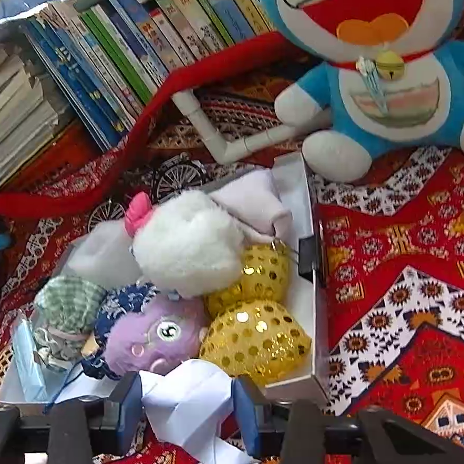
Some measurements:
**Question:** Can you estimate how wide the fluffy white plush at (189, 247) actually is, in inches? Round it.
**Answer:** About 3 inches across.

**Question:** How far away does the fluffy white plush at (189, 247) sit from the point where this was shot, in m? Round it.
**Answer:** It's about 0.25 metres away.

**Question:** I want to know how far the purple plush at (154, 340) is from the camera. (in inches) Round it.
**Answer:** Around 10 inches.

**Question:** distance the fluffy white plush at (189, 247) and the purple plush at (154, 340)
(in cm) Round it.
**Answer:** Close to 6 centimetres.

